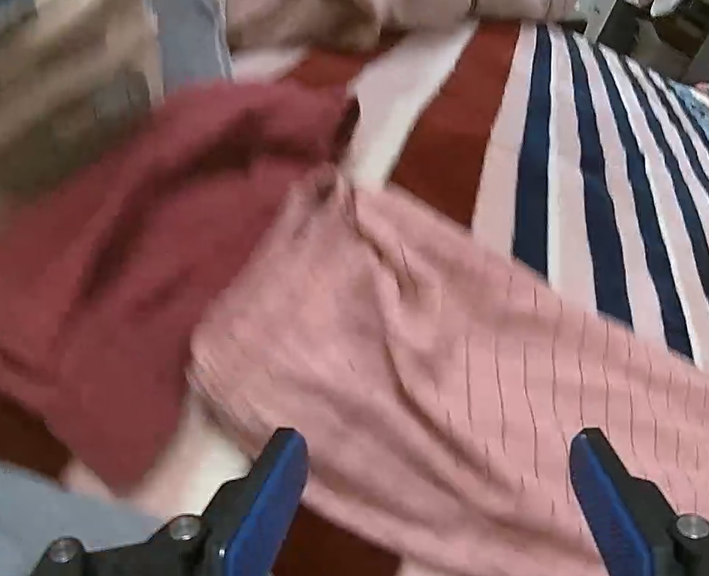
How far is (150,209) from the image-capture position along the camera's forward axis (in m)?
0.226

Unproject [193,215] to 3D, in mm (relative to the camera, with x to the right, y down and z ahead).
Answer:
(-89, -40, 240)

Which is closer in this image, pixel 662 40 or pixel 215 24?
pixel 215 24

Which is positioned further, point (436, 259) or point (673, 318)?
point (673, 318)

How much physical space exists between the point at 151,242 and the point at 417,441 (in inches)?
6.39

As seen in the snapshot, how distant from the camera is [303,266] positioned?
9.82 inches

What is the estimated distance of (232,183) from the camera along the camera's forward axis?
0.267 m

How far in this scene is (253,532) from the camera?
0.251 ft

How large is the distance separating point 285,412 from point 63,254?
0.130 m

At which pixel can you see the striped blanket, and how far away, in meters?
(593, 168), 0.447 meters

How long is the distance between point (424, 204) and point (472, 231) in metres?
0.041

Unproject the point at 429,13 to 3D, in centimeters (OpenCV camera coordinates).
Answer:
(8.8, -38.5, 55.5)

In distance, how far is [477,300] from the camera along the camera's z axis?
0.250 metres

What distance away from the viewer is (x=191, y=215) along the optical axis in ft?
0.786

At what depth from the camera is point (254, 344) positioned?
211mm

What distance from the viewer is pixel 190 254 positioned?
22.9 cm

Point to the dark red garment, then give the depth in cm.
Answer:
[128, 258], 20.9 cm

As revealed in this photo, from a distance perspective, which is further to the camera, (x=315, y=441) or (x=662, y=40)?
(x=662, y=40)

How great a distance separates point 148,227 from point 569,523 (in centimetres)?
25.3
